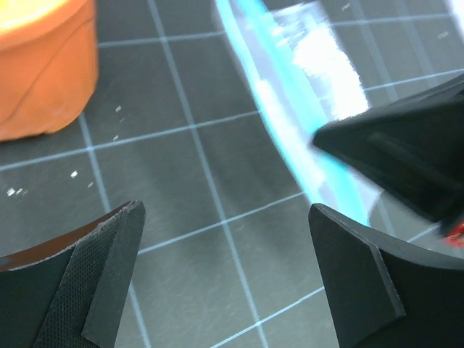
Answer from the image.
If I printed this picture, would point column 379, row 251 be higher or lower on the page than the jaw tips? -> lower
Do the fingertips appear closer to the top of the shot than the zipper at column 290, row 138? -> no
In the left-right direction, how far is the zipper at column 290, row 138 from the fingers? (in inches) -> 1.7 inches to the right
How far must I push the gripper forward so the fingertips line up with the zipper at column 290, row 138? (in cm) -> 5.7 centimeters
